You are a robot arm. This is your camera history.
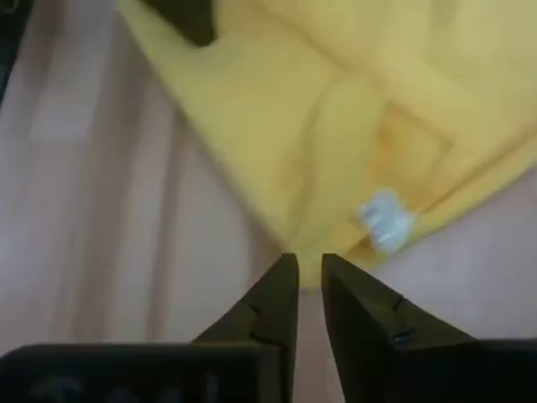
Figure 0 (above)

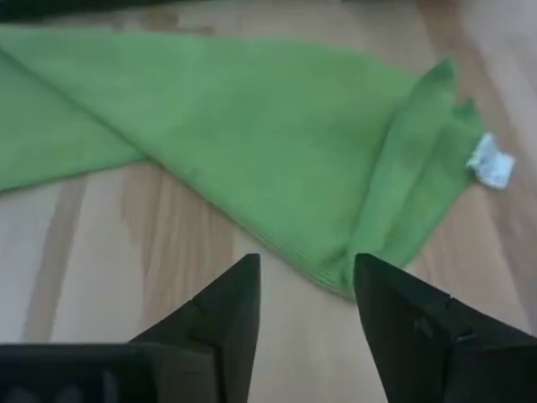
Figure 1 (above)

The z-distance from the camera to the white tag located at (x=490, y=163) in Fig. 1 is 8 inches.
